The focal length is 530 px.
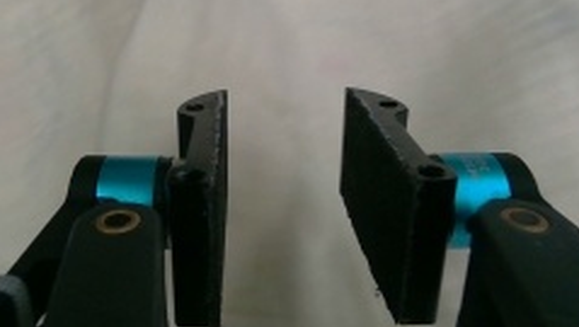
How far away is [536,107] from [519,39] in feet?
0.072

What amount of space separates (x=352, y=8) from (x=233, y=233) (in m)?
0.079

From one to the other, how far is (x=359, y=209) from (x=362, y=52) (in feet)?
0.243

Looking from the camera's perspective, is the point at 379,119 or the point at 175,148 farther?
the point at 175,148

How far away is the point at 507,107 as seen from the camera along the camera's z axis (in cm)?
15.0

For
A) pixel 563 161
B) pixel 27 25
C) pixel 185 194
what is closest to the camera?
pixel 185 194

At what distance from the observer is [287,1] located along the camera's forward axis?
16.8cm

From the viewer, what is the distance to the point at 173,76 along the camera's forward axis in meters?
0.161

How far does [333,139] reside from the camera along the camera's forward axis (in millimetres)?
150

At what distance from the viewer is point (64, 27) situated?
6.73 inches

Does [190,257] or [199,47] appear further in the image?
[199,47]

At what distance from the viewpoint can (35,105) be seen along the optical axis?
16.1 centimetres

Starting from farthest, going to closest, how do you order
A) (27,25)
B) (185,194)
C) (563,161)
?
(27,25) > (563,161) > (185,194)

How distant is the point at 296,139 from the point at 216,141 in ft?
0.217

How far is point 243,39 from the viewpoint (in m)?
0.163

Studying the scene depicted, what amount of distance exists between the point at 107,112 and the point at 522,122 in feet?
0.390

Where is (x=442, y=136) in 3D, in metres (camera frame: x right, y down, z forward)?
(0.041, -0.008, 0.148)

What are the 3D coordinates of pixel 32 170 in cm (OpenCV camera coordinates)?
(-7.8, 0.2, 15.3)

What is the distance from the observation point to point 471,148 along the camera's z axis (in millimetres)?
147

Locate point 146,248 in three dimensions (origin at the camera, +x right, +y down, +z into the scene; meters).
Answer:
(-0.017, 0.010, 0.063)

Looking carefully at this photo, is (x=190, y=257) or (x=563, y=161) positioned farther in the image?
(x=563, y=161)

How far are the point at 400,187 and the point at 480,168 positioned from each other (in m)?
0.014

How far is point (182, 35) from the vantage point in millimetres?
166
